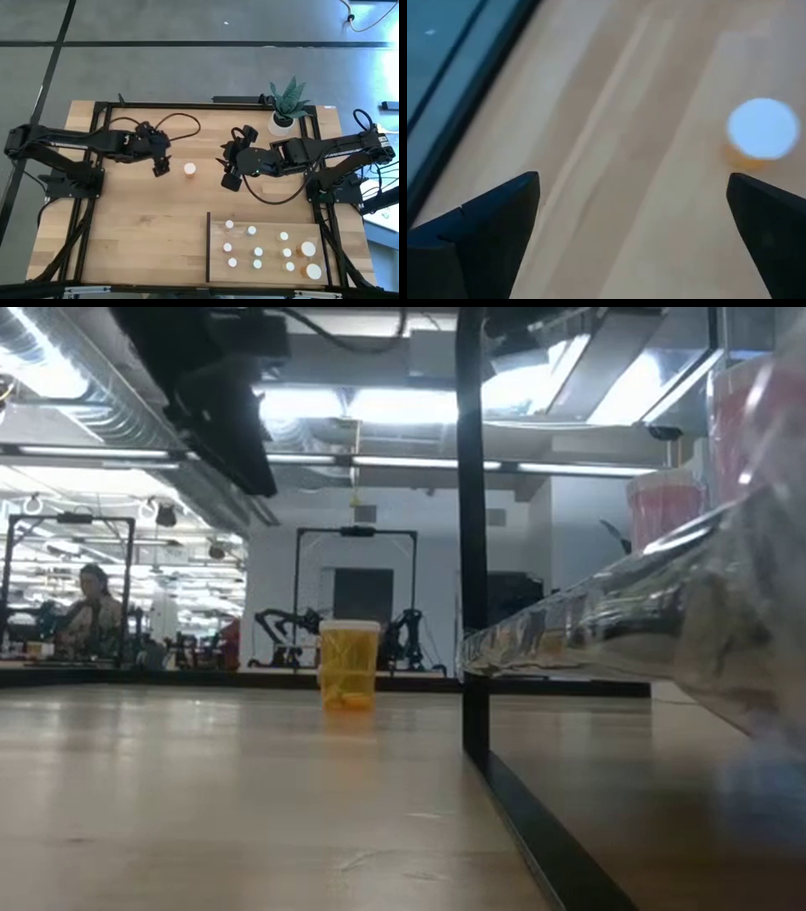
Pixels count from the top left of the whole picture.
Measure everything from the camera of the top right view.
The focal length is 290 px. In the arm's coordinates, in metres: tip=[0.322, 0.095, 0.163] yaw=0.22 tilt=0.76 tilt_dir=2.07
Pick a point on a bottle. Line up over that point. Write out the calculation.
Bottle: at (762, 130)
Going straight down, the gripper lands at: (666, 229)
Gap right in the image ≈ 0.078 m
Gap up in the image ≈ 0.058 m
Image right, in the arm's axes = (cos(yaw), sin(yaw)) = (cos(0.22), sin(0.22)) = (0.976, 0.218)
Image up, in the arm's axes = (-sin(yaw), cos(yaw)) = (-0.218, 0.976)
Move = gap right × image right + gap up × image up = 0.078 × (0.976, 0.218) + 0.058 × (-0.218, 0.976) = (0.063, 0.074) m
Goal = tip + move = (0.322, 0.095) + (0.063, 0.074) = (0.385, 0.169) m
Distance to move = √(0.063² + 0.074²) = 0.097 m
Lined up to begin with (within 0.02 m)? 0.097 ≥ 0.02, so no
